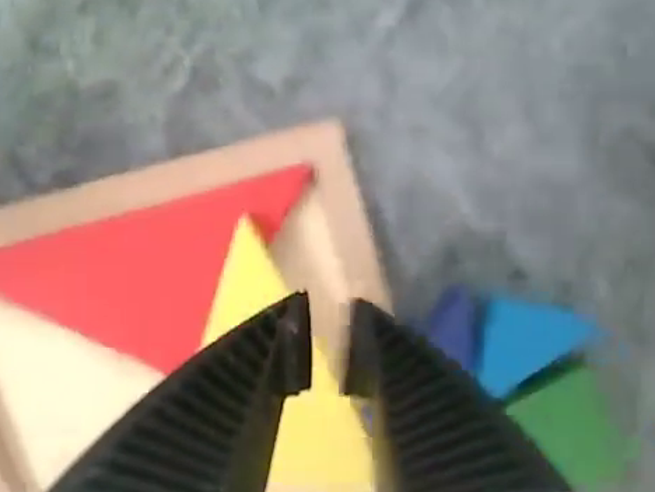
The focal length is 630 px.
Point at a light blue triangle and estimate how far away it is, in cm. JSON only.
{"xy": [528, 335], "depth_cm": 18.4}
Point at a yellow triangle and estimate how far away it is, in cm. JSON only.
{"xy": [324, 452], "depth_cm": 18.1}
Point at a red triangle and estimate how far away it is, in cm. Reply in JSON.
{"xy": [130, 279], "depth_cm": 16.9}
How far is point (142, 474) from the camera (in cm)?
8.1
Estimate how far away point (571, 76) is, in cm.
18.5
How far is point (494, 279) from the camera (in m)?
0.191
